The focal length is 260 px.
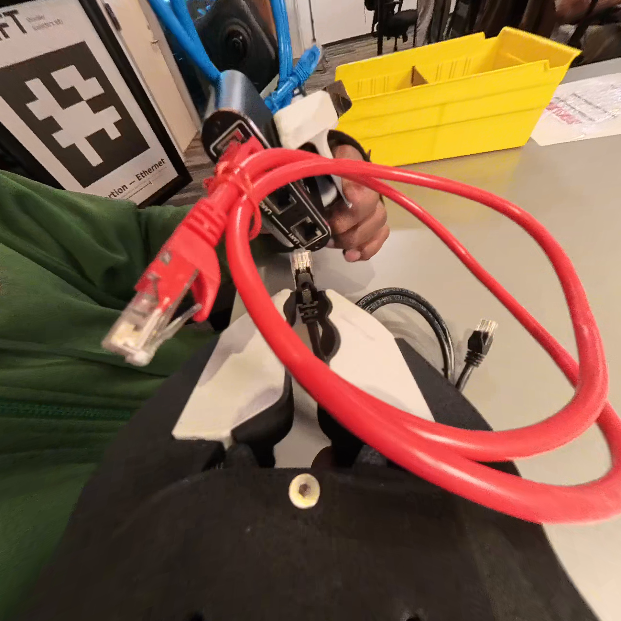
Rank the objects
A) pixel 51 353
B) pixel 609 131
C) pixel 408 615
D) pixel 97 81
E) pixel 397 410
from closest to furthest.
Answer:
pixel 408 615, pixel 397 410, pixel 51 353, pixel 609 131, pixel 97 81

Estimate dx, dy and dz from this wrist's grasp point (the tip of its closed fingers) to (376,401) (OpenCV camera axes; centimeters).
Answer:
(1.6, 2.8, -8.7)

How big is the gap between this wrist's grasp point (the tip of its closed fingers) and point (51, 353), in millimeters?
196

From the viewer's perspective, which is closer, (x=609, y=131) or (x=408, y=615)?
(x=408, y=615)

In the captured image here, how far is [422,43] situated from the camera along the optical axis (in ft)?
11.226

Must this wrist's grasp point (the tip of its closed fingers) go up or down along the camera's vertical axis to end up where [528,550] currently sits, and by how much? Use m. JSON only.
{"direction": "down", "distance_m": 0.050}

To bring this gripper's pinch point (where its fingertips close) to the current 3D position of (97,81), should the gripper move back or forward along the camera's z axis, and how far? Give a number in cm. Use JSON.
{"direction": "forward", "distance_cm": 27.6}

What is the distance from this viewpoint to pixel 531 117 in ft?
1.174

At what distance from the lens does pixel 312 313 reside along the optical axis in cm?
13.7

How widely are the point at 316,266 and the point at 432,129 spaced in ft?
0.878

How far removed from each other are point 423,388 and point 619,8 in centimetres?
262.5

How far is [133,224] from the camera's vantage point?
32.9 centimetres

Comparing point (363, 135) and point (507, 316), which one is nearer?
point (507, 316)

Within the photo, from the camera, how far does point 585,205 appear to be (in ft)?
0.982

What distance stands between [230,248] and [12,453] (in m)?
0.209

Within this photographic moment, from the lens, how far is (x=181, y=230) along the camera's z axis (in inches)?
2.53

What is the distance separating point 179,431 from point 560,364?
0.431ft

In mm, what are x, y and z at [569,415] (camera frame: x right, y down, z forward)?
(62, 25, 63)

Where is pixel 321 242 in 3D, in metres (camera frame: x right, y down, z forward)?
(0.006, -0.037, 0.142)

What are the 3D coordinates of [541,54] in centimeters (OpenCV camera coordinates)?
(31.6, -34.9, 35.6)

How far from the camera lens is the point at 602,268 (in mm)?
247

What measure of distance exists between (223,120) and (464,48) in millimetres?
595

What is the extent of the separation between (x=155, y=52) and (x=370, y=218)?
165.63 inches

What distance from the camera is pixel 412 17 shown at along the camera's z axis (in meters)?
2.842

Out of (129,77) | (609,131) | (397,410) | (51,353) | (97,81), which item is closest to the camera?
(397,410)

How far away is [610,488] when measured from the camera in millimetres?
52

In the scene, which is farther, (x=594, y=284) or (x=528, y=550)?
(x=594, y=284)
